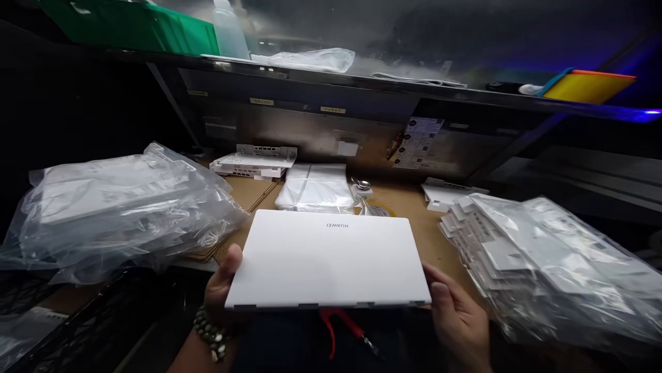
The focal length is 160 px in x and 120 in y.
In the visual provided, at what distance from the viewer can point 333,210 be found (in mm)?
441

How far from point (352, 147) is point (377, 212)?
0.31m

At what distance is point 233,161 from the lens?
0.53 m

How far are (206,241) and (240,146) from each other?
454 mm

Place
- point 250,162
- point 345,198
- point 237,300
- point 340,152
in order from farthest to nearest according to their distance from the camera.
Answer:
point 340,152, point 250,162, point 345,198, point 237,300

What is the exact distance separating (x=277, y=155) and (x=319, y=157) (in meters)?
0.16

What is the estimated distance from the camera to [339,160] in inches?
24.47

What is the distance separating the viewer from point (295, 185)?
1.643 feet

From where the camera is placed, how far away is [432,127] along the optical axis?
1.589 feet

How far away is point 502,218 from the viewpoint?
1.030 feet

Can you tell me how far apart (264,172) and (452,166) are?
0.69 meters

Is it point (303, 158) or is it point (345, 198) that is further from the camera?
point (303, 158)

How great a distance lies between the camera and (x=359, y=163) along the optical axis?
0.63 m

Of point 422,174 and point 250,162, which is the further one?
point 422,174

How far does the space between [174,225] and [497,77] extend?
807 mm

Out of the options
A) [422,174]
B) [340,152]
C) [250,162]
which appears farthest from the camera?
[422,174]

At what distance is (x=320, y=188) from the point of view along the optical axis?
499 millimetres

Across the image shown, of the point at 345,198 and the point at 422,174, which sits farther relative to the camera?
the point at 422,174

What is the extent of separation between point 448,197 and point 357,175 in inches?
13.00

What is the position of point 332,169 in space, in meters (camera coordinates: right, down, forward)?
(0.014, -0.091, 0.613)

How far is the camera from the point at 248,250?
0.622 feet

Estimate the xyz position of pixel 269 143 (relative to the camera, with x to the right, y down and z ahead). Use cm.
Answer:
(-23.9, -23.8, 65.7)

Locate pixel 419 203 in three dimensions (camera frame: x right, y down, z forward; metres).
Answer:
(0.316, 0.070, 0.563)
